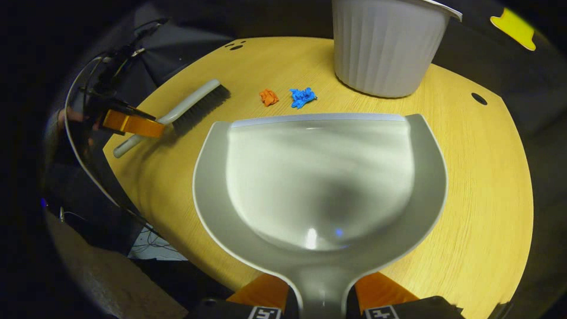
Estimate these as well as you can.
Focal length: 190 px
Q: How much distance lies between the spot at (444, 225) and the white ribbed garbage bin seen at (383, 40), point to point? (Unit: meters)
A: 0.308 m.
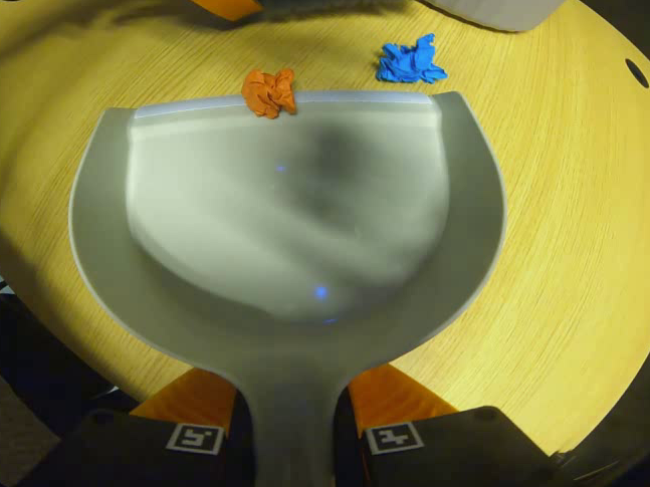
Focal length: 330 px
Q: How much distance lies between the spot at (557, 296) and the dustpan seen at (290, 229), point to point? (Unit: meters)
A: 0.201 m.
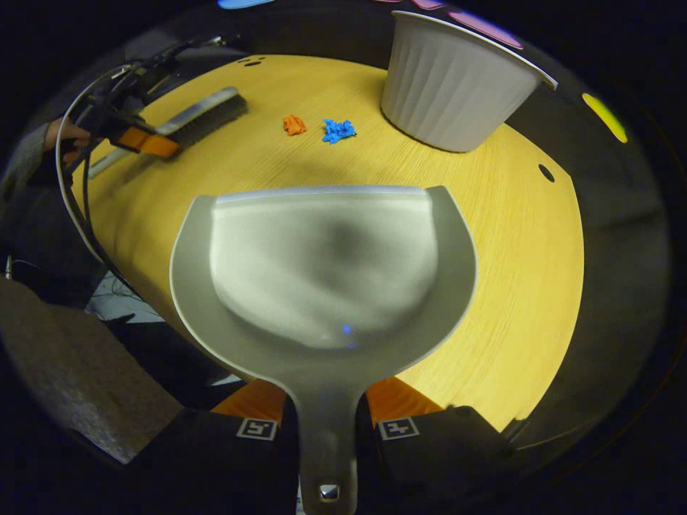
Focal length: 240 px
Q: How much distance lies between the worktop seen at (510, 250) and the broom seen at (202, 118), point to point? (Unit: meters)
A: 0.495 m.
